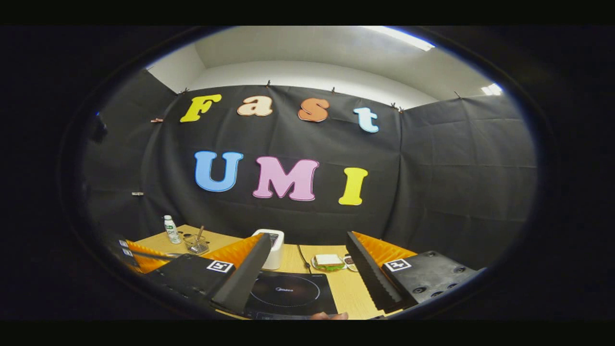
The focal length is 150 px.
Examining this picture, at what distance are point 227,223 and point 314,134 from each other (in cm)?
82.2

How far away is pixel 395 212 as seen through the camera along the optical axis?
0.857 m

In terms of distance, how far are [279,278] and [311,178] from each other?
23.48 inches

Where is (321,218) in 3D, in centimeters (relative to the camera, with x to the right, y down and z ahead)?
(7.8, 22.7, 83.3)

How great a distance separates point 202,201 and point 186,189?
166 millimetres

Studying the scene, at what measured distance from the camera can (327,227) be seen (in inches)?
33.13

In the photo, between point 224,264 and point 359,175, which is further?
point 359,175

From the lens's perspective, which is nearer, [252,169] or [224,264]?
[224,264]

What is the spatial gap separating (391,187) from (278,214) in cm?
76.4

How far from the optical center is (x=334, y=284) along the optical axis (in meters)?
0.398

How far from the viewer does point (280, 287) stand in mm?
351

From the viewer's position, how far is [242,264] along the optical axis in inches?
2.98

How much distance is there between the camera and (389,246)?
94 mm

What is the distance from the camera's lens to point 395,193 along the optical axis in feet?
2.878

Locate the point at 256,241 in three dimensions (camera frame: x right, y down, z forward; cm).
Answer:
(-4.9, 6.1, 12.1)

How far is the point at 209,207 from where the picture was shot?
766 mm

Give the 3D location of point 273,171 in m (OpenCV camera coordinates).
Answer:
(-0.189, -0.083, 0.789)

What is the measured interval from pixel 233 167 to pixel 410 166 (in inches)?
44.62

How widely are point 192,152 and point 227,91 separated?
0.568 m

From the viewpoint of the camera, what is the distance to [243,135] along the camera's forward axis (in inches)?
30.13
